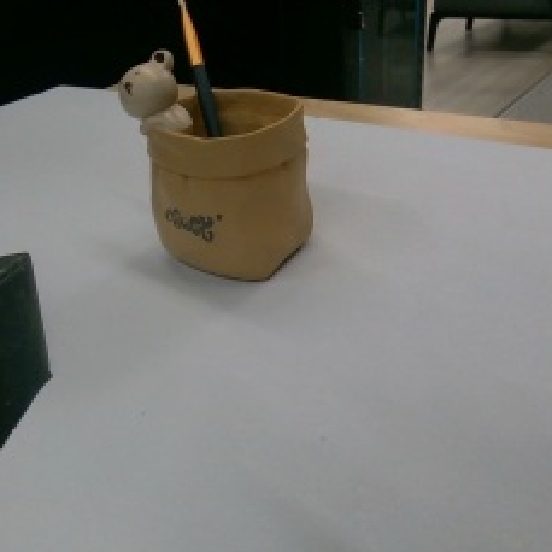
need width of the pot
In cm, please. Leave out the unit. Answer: 7.5
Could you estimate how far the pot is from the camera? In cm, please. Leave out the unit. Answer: 23.8
